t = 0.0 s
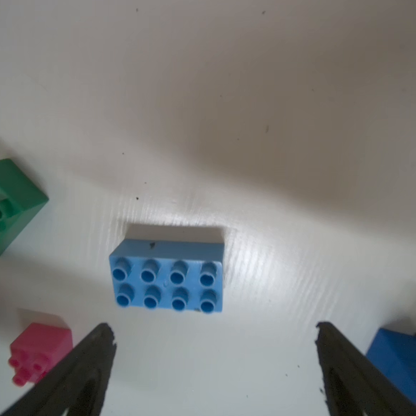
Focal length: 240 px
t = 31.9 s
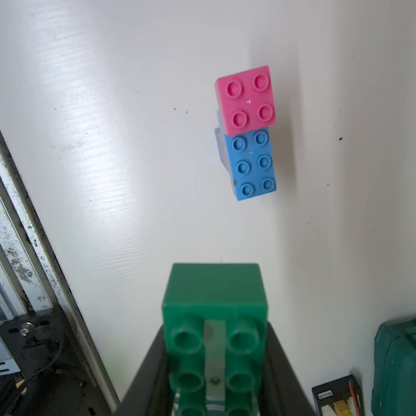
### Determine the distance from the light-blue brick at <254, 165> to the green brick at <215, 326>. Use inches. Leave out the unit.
5.0

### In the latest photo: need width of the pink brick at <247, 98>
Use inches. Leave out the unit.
1.4

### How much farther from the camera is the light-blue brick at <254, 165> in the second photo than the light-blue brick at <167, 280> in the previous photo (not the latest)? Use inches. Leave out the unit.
1.8

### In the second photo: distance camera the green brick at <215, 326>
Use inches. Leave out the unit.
2.9

